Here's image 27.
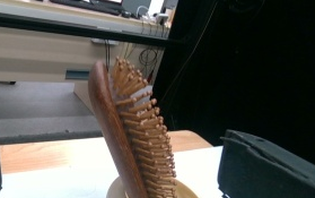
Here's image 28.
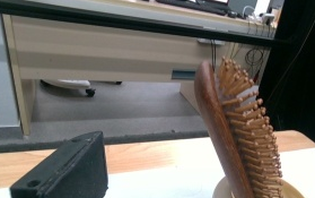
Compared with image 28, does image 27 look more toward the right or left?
right
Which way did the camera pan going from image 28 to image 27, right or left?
right
